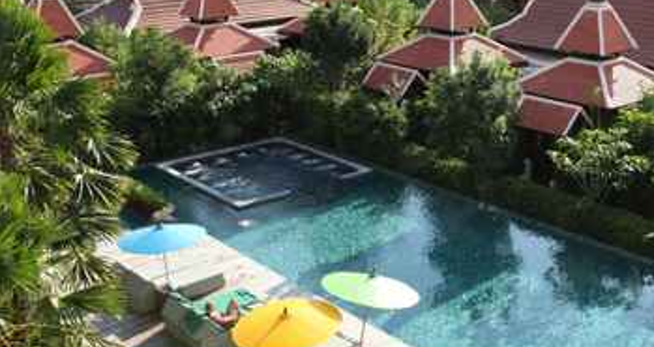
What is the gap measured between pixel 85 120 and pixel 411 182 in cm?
1295

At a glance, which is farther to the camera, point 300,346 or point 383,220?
point 383,220

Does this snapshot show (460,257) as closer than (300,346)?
No

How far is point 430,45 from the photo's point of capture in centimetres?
2615

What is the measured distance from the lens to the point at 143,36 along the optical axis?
25977mm

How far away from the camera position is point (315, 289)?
18.4 meters

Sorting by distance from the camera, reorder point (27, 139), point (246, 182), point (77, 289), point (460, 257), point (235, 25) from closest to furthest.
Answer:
point (77, 289) < point (27, 139) < point (460, 257) < point (246, 182) < point (235, 25)

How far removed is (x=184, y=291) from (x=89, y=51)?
12.7 metres

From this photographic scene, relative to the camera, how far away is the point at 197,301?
53.0 ft

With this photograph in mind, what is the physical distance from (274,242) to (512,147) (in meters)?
5.86

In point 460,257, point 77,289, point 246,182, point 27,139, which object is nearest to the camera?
point 77,289

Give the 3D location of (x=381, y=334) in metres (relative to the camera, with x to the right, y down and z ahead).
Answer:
(0.88, 2.58, 15.65)

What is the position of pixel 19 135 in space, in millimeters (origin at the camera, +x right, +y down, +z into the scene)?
(-3511, -440, 11695)

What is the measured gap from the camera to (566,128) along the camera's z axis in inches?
856

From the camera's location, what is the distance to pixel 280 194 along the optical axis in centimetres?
2355

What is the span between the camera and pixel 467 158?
22.7 meters

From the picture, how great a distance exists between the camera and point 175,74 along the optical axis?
25.7 m

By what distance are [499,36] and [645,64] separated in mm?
4959

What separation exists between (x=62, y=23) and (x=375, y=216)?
11164 millimetres

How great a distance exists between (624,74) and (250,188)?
9558 millimetres

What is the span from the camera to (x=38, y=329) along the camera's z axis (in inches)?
342

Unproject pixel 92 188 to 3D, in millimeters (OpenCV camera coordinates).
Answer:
(-2727, 170, 11847)

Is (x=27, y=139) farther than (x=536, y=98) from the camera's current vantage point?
No
